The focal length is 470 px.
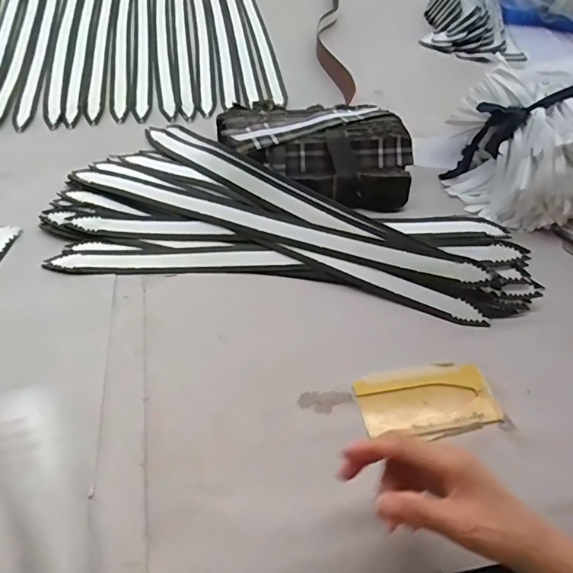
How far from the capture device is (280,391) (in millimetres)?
485

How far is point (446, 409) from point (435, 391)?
0.021m

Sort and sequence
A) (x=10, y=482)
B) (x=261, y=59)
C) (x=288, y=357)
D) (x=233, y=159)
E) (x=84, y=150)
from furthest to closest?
(x=261, y=59) → (x=84, y=150) → (x=233, y=159) → (x=288, y=357) → (x=10, y=482)

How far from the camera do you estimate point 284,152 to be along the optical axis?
65.4cm

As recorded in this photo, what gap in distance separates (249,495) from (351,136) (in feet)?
1.618

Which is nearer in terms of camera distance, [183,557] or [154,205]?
[183,557]

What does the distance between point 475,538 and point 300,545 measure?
0.145m

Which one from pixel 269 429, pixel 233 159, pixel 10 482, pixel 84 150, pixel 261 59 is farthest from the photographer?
pixel 261 59

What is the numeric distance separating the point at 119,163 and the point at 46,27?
557 millimetres

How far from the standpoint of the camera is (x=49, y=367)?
496 millimetres

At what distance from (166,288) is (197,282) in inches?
1.46

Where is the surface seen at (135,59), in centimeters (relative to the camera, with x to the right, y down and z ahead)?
(-29.5, -44.4, 93.3)

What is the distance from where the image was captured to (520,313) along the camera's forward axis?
0.552 metres

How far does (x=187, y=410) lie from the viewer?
459 mm

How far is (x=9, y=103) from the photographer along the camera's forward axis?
2.663ft

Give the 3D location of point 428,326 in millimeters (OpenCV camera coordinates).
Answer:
(164, 47, 542)

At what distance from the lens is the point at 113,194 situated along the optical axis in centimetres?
64.0

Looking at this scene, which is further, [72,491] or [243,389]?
[243,389]

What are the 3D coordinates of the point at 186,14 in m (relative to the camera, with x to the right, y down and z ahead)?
(-0.227, -0.619, 1.086)

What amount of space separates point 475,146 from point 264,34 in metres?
0.577

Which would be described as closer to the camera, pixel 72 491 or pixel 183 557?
pixel 72 491

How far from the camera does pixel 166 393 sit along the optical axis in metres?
0.471

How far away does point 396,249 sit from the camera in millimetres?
561
